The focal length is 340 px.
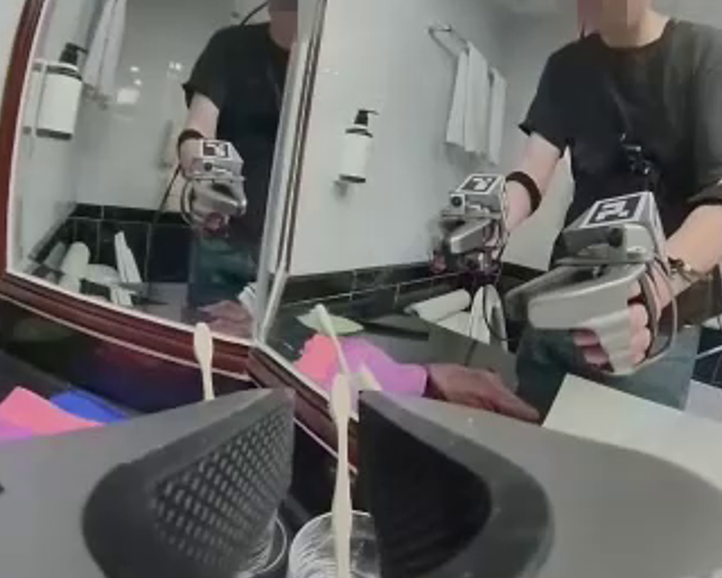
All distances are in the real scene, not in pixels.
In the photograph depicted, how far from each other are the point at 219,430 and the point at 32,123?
618 millimetres

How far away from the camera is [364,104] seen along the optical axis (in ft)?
2.395

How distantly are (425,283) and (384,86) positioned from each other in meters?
0.713

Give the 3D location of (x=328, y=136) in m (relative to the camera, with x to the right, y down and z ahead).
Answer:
(-0.067, -0.326, 0.675)

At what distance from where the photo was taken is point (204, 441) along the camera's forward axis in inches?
2.79

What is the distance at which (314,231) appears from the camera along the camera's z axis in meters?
0.740

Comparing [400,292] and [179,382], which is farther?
[400,292]

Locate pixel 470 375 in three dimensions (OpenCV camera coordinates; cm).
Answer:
(19.3, 15.6, 60.3)

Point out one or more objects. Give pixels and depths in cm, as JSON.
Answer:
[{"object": "white toothbrush", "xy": [341, 488], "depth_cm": 21.8}]

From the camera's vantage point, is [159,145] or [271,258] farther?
[159,145]

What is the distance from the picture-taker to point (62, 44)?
34.1cm

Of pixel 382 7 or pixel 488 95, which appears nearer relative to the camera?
pixel 382 7

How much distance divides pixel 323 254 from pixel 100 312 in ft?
1.701

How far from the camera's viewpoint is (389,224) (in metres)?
0.958

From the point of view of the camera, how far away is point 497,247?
52.7 centimetres

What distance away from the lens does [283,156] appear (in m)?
0.287

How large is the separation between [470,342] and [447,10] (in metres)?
1.053

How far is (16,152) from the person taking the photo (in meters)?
0.278
